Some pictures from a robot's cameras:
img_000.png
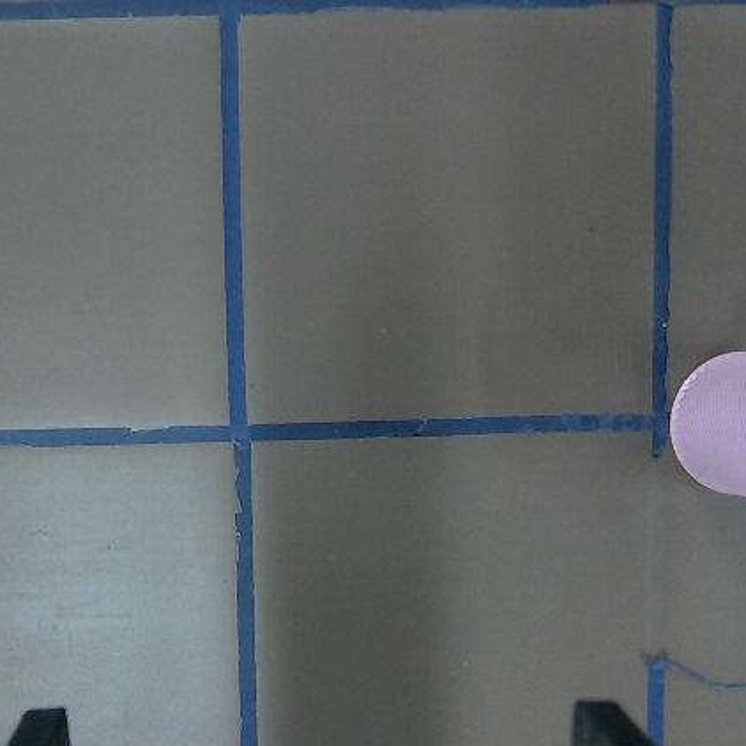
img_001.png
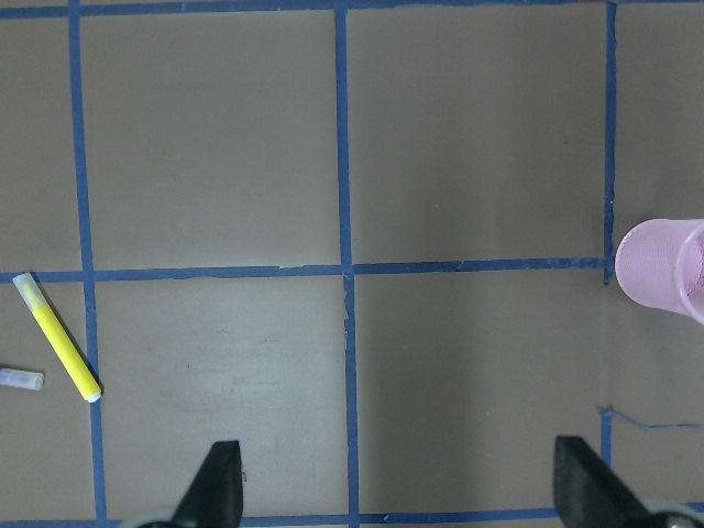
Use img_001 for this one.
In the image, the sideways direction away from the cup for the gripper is left.
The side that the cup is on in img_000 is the right.
